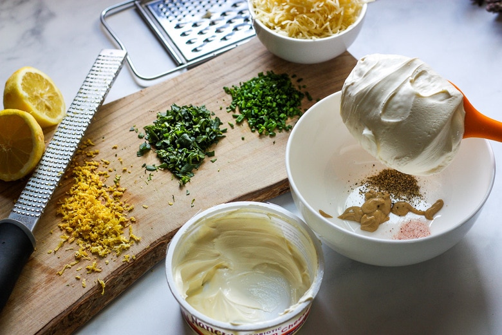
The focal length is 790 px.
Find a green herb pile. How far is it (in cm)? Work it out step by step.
Location: (182, 139)
Endpoints: (144, 165), (217, 116)
Size in pixels = √((217 - 144)² + (165 - 116)²) = 88 px
Real size ≈ 7.5 cm
Depth = focal length · real size / size in pixels = 790 · 7.5 / 88 = 67.3 cm
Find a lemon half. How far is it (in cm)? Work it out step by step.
Location: (35, 96)
Endpoints: (9, 77), (64, 116)
Size in pixels = √((64 - 9)² + (116 - 77)²) = 67 px
Real size ≈ 5.9 cm
Depth = focal length · real size / size in pixels = 790 · 5.9 / 67 = 69.6 cm
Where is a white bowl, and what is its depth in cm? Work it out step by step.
Location: (351, 163)
Endpoints: (286, 163), (477, 216)
Size in pixels = √((477 - 286)² + (216 - 163)²) = 198 px
Real size ≈ 15.8 cm
Depth = focal length · real size / size in pixels = 790 · 15.8 / 198 = 63.0 cm
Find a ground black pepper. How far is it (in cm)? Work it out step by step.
Location: (394, 185)
Endpoints: (365, 179), (419, 190)
Size in pixels = √((419 - 365)² + (190 - 179)²) = 55 px
Real size ≈ 4.6 cm
Depth = focal length · real size / size in pixels = 790 · 4.6 / 55 = 66.1 cm
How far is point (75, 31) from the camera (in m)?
0.81
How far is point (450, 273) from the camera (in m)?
0.61
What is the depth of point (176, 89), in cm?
72.4
